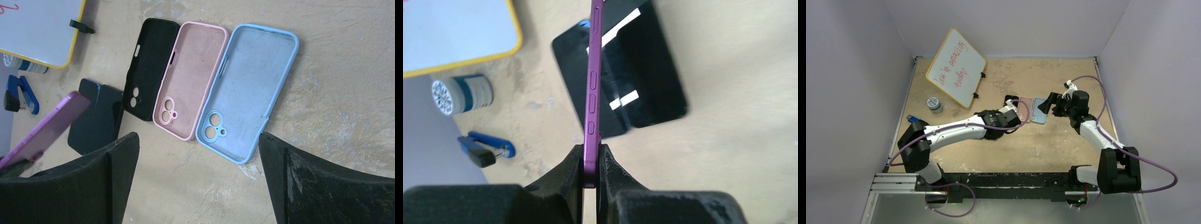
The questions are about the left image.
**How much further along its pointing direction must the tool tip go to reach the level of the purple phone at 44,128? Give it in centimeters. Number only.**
7.5

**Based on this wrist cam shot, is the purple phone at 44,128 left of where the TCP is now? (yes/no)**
Yes.

